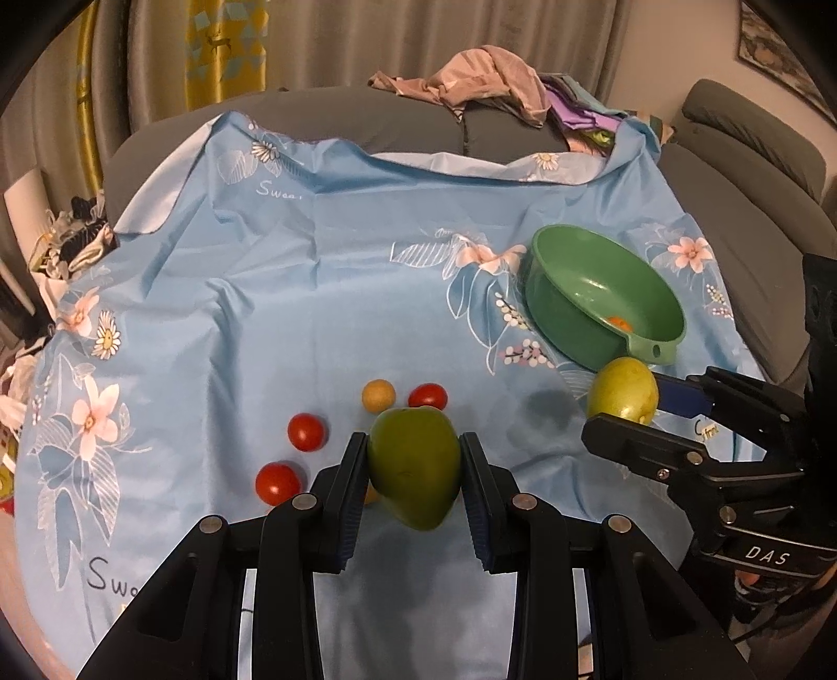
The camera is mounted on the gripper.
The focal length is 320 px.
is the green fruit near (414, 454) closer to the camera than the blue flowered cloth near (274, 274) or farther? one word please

closer

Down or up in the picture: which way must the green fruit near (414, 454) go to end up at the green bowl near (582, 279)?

up

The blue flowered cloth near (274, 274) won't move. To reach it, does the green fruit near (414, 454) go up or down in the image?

up

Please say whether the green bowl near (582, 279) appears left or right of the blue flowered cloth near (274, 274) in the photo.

right

